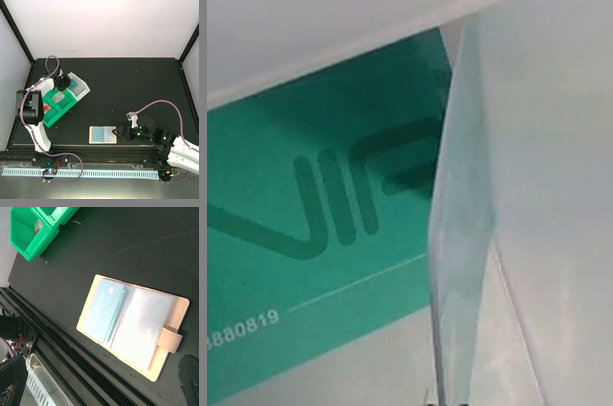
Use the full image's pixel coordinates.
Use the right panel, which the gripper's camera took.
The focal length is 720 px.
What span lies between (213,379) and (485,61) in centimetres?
8.2

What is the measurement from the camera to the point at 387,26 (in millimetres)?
70

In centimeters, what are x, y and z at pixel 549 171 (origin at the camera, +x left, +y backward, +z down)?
(-2.8, -14.5, -0.6)

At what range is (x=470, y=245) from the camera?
0.163 m

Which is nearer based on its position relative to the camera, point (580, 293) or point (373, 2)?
point (373, 2)

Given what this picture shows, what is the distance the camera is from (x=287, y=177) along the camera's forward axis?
14.1cm

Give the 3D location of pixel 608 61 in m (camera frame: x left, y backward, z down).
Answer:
(-0.033, -0.118, -0.023)

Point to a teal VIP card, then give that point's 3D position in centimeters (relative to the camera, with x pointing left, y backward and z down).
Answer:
[220, 239], at (3.5, -13.6, 0.7)

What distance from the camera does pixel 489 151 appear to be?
0.161m

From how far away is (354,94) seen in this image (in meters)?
0.146

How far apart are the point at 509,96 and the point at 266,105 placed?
48mm

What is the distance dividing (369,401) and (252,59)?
0.114m

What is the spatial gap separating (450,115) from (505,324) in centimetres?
5.6

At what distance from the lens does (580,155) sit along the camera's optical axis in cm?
13.5

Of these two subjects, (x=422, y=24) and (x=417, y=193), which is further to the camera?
(x=417, y=193)

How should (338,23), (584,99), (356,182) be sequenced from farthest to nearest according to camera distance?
1. (356,182)
2. (584,99)
3. (338,23)

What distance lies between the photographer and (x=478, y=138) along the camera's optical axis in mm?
158

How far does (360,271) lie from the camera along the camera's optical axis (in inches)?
5.94

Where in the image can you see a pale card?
(444, 254)
